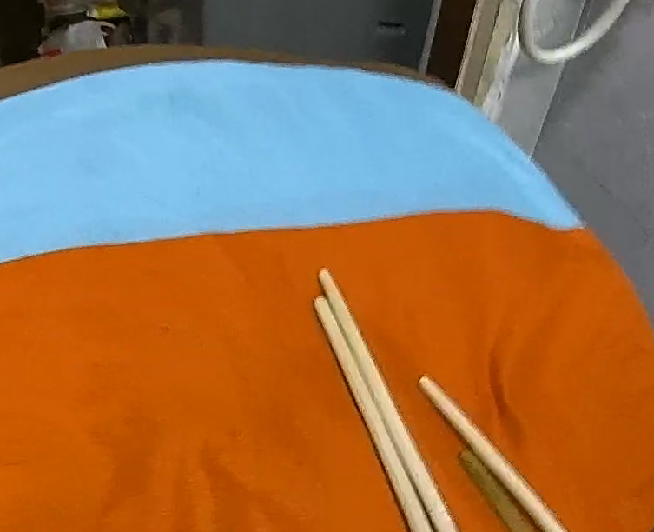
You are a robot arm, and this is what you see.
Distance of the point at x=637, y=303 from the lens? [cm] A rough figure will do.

roughly 24 cm

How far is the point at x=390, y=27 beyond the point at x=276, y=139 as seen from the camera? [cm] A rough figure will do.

roughly 82 cm

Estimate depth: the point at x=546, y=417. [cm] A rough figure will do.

roughly 17 cm

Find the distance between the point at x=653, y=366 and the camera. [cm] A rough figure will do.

roughly 20 cm

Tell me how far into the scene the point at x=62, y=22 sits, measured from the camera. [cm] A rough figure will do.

roughly 139 cm

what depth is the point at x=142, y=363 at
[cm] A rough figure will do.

roughly 15 cm

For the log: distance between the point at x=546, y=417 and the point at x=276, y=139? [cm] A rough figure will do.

roughly 17 cm

